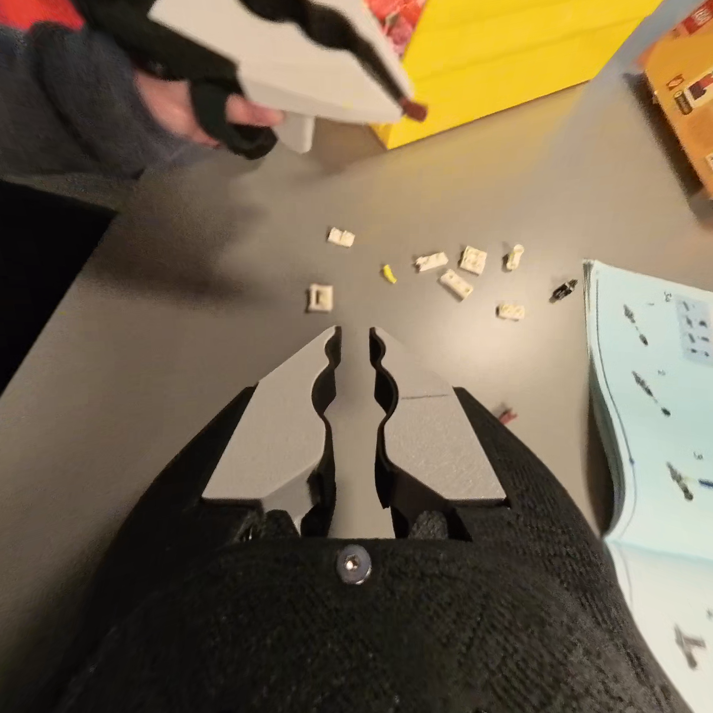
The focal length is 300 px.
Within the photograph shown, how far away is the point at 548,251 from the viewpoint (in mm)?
232

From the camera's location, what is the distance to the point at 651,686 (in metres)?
0.041

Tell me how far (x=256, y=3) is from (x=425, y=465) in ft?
0.632

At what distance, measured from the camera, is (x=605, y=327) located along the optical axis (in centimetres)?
21.4

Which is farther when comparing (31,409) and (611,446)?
(611,446)

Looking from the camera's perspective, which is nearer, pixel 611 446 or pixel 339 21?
pixel 339 21

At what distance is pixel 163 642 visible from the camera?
0.042 meters

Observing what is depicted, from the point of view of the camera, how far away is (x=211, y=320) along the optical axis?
0.594 ft

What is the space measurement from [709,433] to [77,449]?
36.2cm

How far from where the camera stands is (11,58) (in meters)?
0.160

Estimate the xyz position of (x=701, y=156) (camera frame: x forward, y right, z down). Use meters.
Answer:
(0.267, 0.308, -0.179)

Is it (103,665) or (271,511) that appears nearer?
(103,665)

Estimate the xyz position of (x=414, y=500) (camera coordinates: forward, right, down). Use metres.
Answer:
(0.069, 0.013, 0.033)

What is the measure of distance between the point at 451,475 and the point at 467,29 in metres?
0.254

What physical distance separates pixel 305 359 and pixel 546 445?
16.2 centimetres

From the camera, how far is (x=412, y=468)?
0.070 meters

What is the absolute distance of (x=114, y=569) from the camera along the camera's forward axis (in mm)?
53

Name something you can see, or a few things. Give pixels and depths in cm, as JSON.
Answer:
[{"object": "open pale blue booklet", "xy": [655, 386], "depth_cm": 20.0}]
